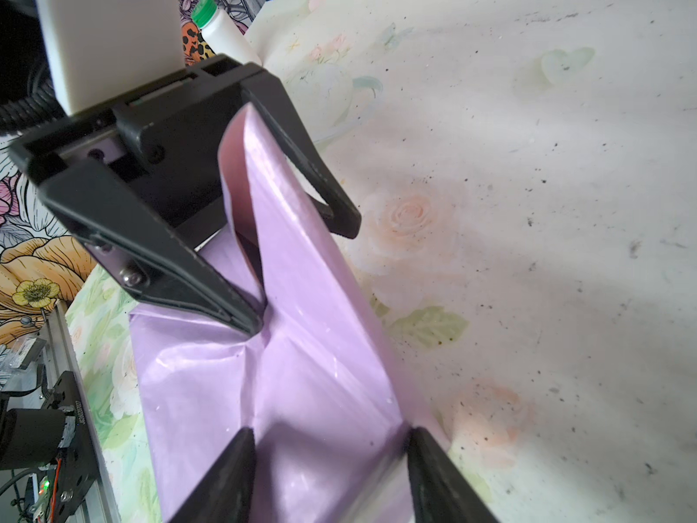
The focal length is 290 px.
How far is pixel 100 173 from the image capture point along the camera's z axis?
97 mm

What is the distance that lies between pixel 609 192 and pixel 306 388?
0.220 metres

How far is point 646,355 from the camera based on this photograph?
0.158m

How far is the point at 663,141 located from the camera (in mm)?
195

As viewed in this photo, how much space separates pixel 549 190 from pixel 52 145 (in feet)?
0.888

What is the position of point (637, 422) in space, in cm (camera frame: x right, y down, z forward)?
(14.3, 7.4, 14.9)

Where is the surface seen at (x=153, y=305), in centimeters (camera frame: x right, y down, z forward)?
(-9.6, 2.0, 13.7)

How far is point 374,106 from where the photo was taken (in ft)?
1.090

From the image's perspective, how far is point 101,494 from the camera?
29.7 centimetres

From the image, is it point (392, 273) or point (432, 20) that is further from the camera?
point (432, 20)

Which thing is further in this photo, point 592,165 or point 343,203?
point 592,165

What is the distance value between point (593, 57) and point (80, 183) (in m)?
0.329

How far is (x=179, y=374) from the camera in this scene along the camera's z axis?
11.6cm

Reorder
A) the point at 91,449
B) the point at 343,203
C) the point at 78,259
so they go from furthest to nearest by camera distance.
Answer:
the point at 78,259
the point at 91,449
the point at 343,203

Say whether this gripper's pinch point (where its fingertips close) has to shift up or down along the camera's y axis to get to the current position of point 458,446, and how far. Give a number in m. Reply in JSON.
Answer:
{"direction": "down", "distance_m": 0.050}

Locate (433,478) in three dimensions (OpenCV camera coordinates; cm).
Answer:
(2.0, 4.9, 7.0)

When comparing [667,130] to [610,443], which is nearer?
[610,443]

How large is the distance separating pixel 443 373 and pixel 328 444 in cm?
13.5

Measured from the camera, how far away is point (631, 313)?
167 mm

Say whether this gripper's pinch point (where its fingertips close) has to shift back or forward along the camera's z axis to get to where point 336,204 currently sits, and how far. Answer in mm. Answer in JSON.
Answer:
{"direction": "forward", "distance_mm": 47}

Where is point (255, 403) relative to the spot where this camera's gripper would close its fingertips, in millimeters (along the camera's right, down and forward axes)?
(-26, -10, 5)

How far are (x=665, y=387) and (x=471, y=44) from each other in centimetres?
29.8

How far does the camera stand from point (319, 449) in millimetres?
81

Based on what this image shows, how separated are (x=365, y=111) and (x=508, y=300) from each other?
0.800 ft

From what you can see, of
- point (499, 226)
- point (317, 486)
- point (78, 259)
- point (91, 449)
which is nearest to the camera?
point (317, 486)

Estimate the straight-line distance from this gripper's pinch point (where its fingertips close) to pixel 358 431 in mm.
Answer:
18

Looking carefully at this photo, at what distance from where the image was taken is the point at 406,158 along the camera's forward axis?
28.2cm
